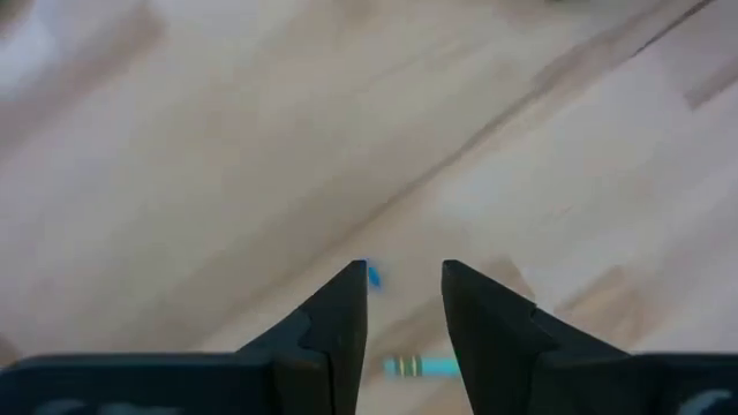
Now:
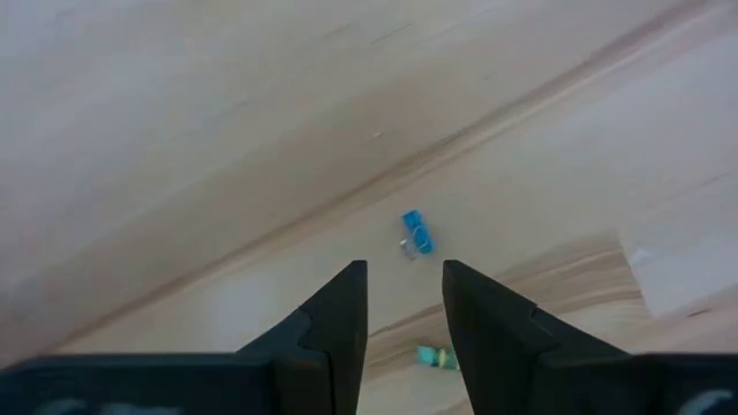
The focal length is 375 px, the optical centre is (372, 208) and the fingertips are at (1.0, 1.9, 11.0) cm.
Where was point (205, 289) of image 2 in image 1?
[218, 340]
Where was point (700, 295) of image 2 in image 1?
[575, 293]
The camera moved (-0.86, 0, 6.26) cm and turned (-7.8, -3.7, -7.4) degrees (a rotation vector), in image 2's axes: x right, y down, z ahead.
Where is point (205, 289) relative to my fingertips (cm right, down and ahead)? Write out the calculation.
In image 1: (218, 340)
Lens distortion: small
Without the rotation = (218, 340) rotated by (7.8, 3.7, 7.4) degrees = (239, 265)
Shift in x = 239 - 205 = 34 px
Pixels from centre = 239 - 372 = -133 px
Depth = (focal length * move right - pixels from centre * move ahead) / shift = (375 * (-0.86) - (-133) * 6.26) / 34 = (-322.5 - (-832.58)) / 34 = 510.08 / 34 = 15.0 cm
Right of the camera = (x - centre x) * depth / focal length = (205 - 372) * 15.0 / 375 = -6.7 cm
Down from the camera = (y - centre y) * depth / focal length = (289 - 208) * 15.0 / 375 = 3.2 cm
From the fingertips = (right, down, depth) - fingertips = (-6.7, 3.2, 15.0) - (1.0, 1.9, 11.0) = (-7.7, 1.3, 4.0) cm
Between the fingers? no
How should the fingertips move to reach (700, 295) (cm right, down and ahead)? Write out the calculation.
In image 1: (575, 293)
Lens distortion: small
Without the rotation = (575, 293) rotated by (7.8, 3.7, 7.4) degrees = (592, 270)
Shift in x = 592 - 700 = -108 px
Pixels from centre = 592 - 372 = 220 px
Depth = (focal length * move right - pixels from centre * move ahead) / shift = (375 * (-0.86) - 220 * 6.26) / (-108) = (-322.5 - 1377.2) / (-108) = -1699.7 / (-108) = 15.7 cm
Right of the camera ≈ 13.9 cm
Down from the camera ≈ 3.7 cm
From the fingertips = (right, down, depth) - fingertips = (13.9, 3.7, 15.7) - (1.0, 1.9, 11.0) = (12.9, 1.8, 4.7) cm
Between the fingers? no
